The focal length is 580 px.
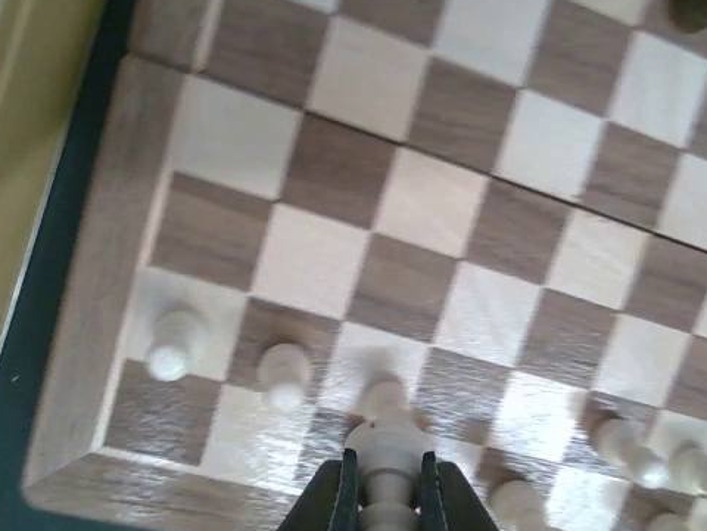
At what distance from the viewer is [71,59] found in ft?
0.579

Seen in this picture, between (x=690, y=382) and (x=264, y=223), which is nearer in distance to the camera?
(x=264, y=223)

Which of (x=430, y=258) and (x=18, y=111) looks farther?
(x=430, y=258)

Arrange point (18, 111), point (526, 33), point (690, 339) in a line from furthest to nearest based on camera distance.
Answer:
point (690, 339)
point (526, 33)
point (18, 111)

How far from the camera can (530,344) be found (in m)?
0.193

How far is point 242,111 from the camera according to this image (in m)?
0.172

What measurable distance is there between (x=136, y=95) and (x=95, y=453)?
11.0 cm

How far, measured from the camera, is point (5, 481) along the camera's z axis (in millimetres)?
207

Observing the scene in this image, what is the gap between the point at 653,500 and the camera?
8.19 inches

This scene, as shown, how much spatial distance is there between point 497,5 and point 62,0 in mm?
121

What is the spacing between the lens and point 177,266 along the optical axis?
0.580 ft

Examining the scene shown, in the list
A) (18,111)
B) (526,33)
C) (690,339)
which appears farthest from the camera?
(690,339)

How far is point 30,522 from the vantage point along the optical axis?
21.0 centimetres

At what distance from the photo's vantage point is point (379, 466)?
0.098 meters

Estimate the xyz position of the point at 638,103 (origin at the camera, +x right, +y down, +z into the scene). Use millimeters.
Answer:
(92, -52, 183)

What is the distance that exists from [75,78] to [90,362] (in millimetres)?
87

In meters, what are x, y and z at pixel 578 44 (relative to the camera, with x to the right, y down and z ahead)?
(0.070, -0.069, 0.179)

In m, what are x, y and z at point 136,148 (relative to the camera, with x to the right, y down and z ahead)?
(-0.062, -0.033, 0.170)

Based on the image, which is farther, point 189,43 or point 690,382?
point 690,382

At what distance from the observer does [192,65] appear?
0.169 metres

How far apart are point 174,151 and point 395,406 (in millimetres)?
103

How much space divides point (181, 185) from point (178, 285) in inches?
1.18

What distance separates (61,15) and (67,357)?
0.316ft
